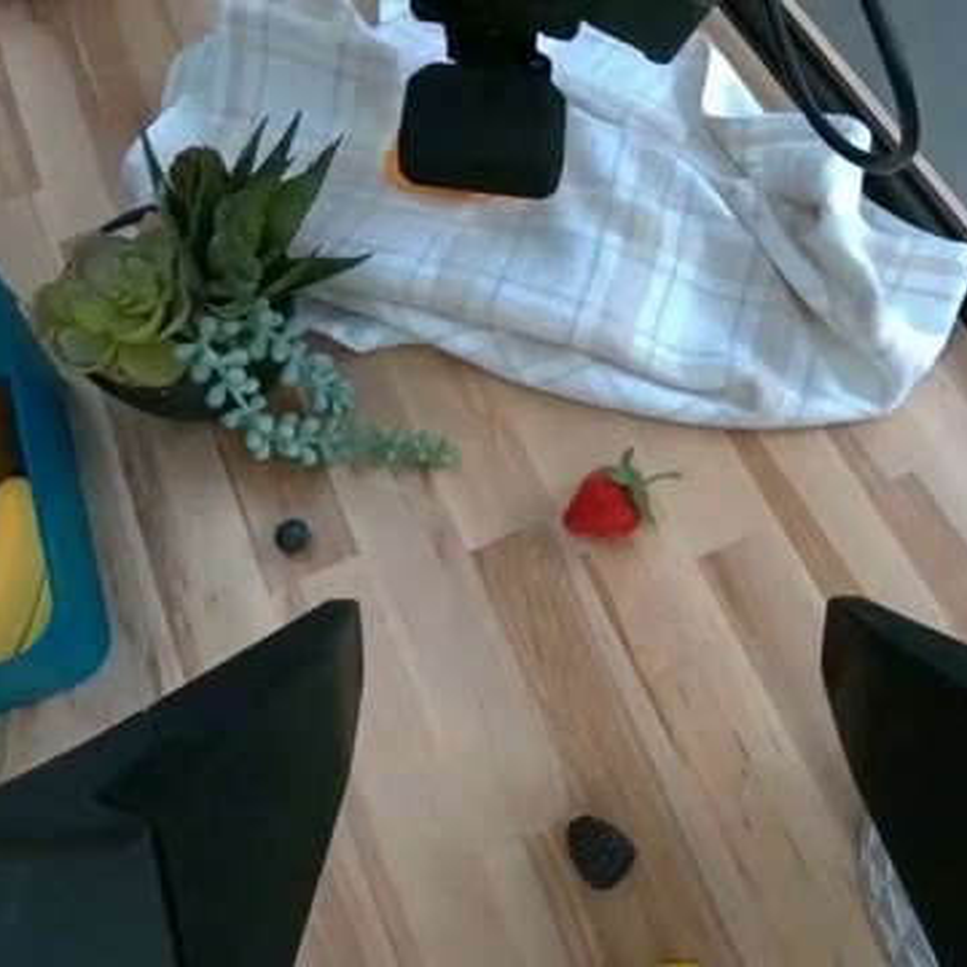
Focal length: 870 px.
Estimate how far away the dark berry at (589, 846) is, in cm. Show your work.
Actual size ~ 2.7 cm
Edges: (567, 832), (627, 872)
Apparent size = sqrt((627 - 567)**2 + (872 - 832)**2) = 72 px
Depth = focal length * actual size / apparent size = 870 * 2.7 / 72 = 32.6 cm
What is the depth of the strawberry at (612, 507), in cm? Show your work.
Actual size ~ 3.6 cm
Edges: (594, 539), (636, 467)
Apparent size = sqrt((636 - 594)**2 + (539 - 467)**2) = 83 px
Depth = focal length * actual size / apparent size = 870 * 3.6 / 83 = 37.7 cm
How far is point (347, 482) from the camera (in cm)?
40.4
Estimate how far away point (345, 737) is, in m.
0.10
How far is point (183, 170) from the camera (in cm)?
34.6
